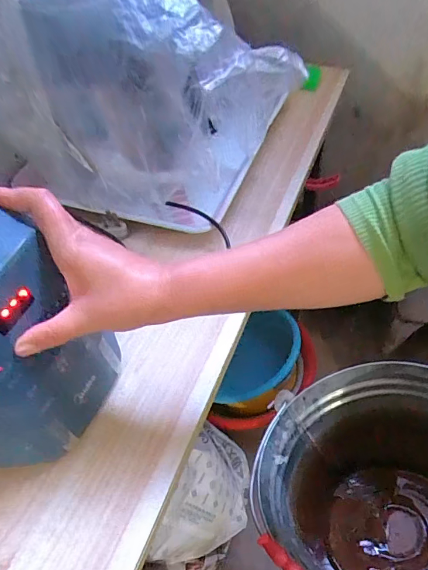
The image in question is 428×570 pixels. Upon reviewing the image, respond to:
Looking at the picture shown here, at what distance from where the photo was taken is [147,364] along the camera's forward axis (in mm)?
482

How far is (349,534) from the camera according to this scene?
0.594 meters

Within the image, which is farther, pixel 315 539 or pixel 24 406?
pixel 315 539

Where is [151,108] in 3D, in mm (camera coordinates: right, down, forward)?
(-62, -182, 524)

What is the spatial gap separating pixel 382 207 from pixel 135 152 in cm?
34.4

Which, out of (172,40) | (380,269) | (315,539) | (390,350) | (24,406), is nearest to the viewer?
(380,269)

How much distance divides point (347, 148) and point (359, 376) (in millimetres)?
717

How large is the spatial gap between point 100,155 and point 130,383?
0.289 meters

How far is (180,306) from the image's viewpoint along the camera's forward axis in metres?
0.343

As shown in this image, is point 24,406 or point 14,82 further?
point 14,82

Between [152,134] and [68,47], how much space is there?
0.348 ft

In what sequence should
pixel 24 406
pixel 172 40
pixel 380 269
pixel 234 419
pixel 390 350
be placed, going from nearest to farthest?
1. pixel 380 269
2. pixel 24 406
3. pixel 172 40
4. pixel 234 419
5. pixel 390 350

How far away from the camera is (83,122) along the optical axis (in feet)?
1.843

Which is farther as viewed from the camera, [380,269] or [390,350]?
[390,350]

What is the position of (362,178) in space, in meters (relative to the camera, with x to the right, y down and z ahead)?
(0.409, -0.267, 1.142)

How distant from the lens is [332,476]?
2.213 feet

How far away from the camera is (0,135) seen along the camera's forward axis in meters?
0.604

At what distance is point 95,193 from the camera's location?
610 mm

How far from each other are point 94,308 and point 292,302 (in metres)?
0.158

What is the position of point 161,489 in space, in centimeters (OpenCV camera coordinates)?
(-5.2, 20.6, 38.0)

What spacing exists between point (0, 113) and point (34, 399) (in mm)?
378

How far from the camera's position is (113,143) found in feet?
1.860

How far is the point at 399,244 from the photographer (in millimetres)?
298
